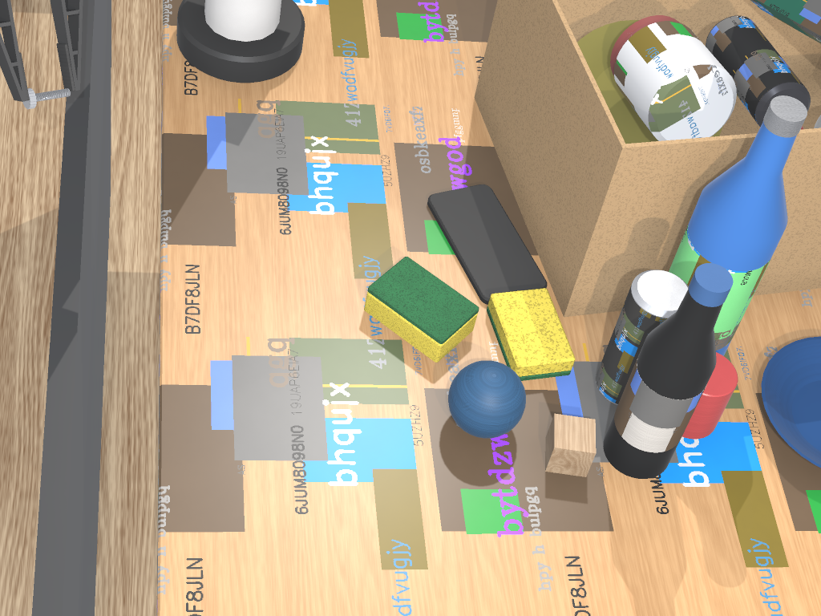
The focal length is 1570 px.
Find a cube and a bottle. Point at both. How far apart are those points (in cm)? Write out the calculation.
Cube: pixel (570, 445), depth: about 132.1 cm
Bottle: pixel (668, 379), depth: about 125.2 cm
Difference across the image: about 9.2 cm
Depth difference = 132.1 - 125.2 = 6.9 cm
Total distance = sqrt(difference across the image^2 + depth difference^2) = sqrt(9.2^2 + 6.9^2) = 11.5 cm
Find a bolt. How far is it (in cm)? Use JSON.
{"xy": [44, 96], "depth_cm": 111.8}
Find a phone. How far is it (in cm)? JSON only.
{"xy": [485, 241], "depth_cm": 149.7}
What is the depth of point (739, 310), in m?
1.371
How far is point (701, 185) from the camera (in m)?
1.361
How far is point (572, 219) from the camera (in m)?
1.415
